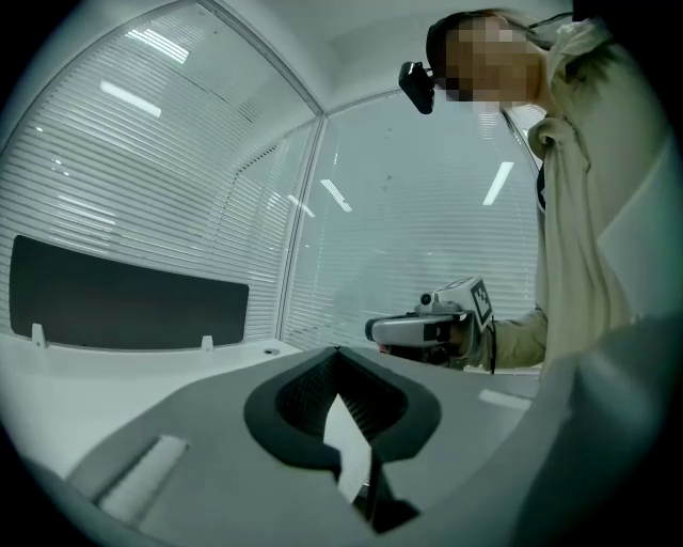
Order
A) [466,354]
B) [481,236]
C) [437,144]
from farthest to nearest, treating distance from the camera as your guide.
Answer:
1. [437,144]
2. [481,236]
3. [466,354]

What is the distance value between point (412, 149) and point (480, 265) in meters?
0.615

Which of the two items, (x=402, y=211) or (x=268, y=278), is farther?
(x=268, y=278)

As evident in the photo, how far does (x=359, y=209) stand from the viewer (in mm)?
708

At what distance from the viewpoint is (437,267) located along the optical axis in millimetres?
521

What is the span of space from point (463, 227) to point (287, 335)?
0.905 m

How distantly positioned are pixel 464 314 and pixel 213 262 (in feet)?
2.303

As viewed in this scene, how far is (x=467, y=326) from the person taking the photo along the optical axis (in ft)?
0.516

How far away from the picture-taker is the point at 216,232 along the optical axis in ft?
1.618

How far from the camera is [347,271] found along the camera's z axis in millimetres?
683

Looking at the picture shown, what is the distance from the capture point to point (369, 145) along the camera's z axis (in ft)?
2.452

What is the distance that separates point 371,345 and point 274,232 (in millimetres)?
683

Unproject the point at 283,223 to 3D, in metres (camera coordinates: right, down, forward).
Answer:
(-0.311, -0.260, 0.806)

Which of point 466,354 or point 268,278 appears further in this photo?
point 268,278

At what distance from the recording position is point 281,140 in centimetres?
70.2

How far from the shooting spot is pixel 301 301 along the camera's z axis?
0.767 m

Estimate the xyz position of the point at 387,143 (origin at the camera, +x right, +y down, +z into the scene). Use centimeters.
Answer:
(24.0, -67.8, 69.6)

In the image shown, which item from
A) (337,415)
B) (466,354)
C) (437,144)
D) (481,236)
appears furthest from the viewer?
(437,144)

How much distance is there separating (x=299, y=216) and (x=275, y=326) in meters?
0.602

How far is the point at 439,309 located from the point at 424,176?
2.112 ft

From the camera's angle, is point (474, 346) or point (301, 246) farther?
point (301, 246)

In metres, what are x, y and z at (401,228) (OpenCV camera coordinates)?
(0.236, -0.177, 0.604)

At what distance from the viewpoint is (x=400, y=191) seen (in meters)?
0.627
